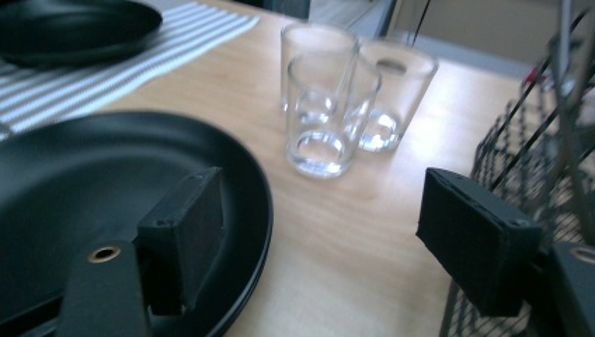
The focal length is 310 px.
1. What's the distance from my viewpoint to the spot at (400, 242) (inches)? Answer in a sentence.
The spot at (400, 242) appears at a camera distance of 9.1 in.
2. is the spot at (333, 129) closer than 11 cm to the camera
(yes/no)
no
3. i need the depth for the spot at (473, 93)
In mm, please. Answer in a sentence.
In this image, the depth of the spot at (473, 93) is roughly 415 mm.
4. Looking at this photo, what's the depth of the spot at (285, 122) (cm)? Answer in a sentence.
The distance from the camera to the spot at (285, 122) is 32.5 cm.
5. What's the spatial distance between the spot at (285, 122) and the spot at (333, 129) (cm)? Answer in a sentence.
The spot at (285, 122) and the spot at (333, 129) are 10.1 cm apart.
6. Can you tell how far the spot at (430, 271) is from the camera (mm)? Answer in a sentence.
The spot at (430, 271) lies at roughly 214 mm from the camera.
